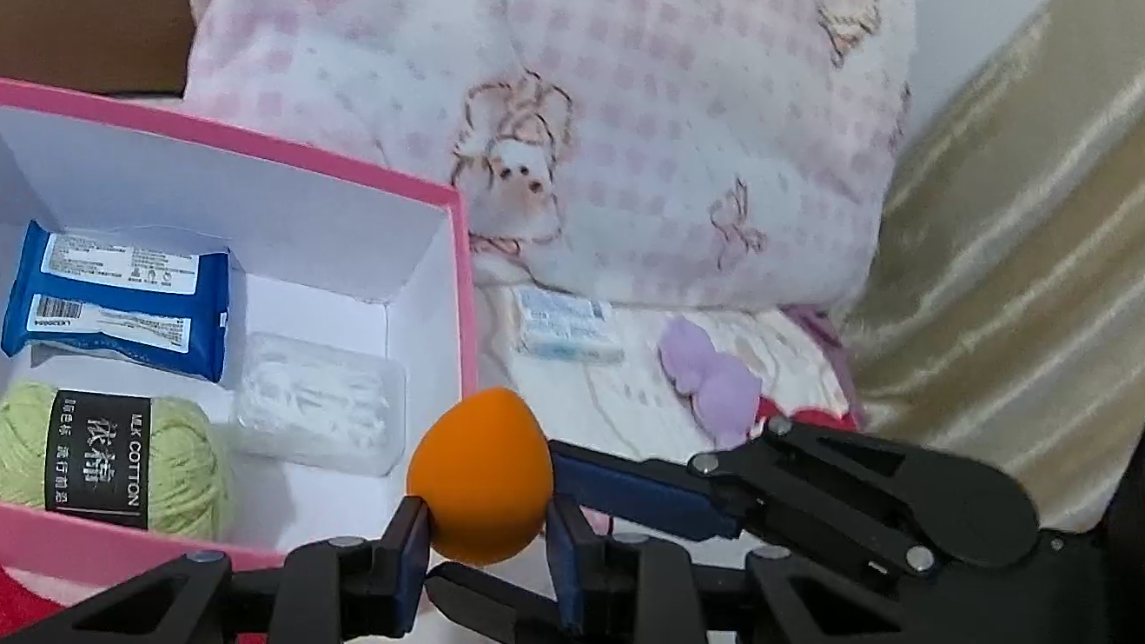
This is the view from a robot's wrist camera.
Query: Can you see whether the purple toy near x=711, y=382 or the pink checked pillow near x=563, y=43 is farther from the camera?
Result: purple toy
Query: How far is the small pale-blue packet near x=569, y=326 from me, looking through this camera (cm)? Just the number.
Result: 44.0
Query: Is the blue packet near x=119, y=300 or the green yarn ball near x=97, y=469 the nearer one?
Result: green yarn ball
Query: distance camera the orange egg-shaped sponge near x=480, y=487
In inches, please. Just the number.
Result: 5.9
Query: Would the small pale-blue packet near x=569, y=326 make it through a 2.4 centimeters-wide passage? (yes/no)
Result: No
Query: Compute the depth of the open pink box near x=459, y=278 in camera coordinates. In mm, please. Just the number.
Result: 315
